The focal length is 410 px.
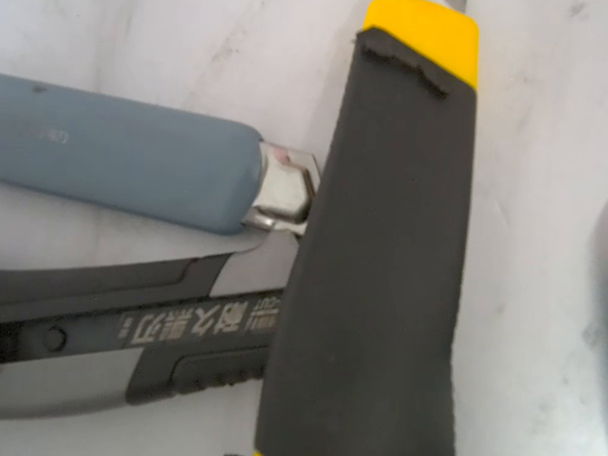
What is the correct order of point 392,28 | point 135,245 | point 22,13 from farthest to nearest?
point 22,13 → point 135,245 → point 392,28

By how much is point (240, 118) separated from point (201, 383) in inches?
2.57

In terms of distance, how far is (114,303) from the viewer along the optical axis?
9.9 cm

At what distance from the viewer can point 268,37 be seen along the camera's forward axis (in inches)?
4.67

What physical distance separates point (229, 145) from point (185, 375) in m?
0.054

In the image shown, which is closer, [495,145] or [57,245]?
[495,145]

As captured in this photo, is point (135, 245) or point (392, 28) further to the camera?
point (135, 245)

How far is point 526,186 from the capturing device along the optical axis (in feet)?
0.316

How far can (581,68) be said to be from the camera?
0.323 ft

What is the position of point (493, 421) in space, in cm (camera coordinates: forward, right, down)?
(8.9, 4.5, 4.3)

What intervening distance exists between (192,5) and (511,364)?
0.125 m

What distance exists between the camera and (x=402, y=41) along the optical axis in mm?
89

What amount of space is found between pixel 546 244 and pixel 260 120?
80 millimetres

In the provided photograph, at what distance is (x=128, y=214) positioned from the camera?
11.5 cm

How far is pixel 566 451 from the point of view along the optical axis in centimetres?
8.4

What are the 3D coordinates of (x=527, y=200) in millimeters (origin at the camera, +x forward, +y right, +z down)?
(96, 56, -6)

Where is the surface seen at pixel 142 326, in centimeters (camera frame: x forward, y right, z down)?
(9.8, -3.7, 2.2)

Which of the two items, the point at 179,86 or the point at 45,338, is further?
the point at 179,86

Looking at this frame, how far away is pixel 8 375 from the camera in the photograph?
9.8 cm

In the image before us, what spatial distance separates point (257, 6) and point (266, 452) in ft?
0.353

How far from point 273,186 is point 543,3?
3.26 inches

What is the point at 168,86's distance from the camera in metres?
0.123

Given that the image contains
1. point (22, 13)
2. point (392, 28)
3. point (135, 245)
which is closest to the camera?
point (392, 28)
